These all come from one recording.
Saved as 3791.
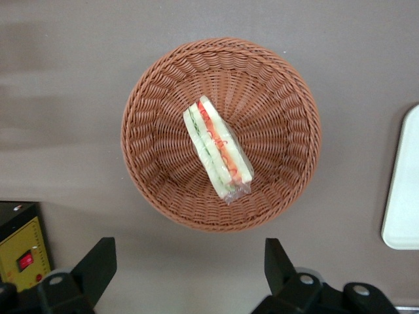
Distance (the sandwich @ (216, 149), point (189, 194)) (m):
0.145
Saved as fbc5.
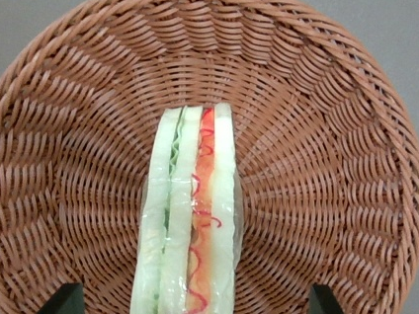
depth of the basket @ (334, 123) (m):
0.268
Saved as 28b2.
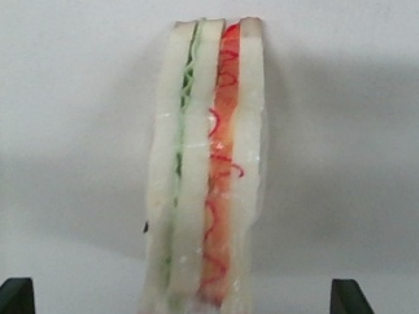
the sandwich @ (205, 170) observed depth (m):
0.216
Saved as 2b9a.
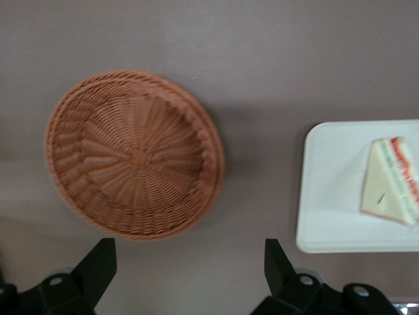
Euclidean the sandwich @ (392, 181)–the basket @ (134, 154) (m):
0.432
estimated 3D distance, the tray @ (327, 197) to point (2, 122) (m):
0.611
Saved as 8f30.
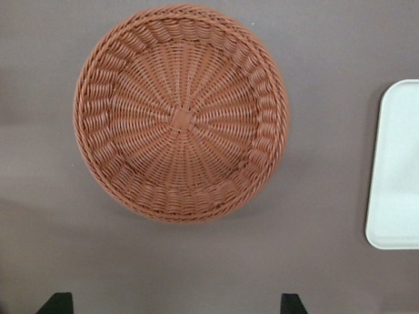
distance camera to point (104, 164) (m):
0.512
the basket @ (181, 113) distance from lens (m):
0.524
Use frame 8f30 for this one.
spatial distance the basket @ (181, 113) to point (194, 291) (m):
0.308
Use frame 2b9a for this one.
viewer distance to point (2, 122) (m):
0.451
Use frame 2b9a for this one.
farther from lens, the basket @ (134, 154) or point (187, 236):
point (187, 236)
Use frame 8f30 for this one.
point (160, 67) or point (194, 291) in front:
point (160, 67)
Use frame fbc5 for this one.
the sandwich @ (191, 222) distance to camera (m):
0.200
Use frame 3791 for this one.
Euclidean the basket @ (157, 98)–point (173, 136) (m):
0.065
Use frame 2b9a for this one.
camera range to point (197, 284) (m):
0.562
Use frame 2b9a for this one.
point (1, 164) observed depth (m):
0.480
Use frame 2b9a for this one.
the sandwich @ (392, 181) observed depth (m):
0.404
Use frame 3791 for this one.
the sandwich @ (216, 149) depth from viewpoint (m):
0.331
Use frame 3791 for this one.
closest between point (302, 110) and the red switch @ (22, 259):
point (302, 110)
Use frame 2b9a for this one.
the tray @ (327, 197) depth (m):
0.480
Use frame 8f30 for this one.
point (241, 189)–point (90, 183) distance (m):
0.243
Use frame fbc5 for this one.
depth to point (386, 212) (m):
0.244
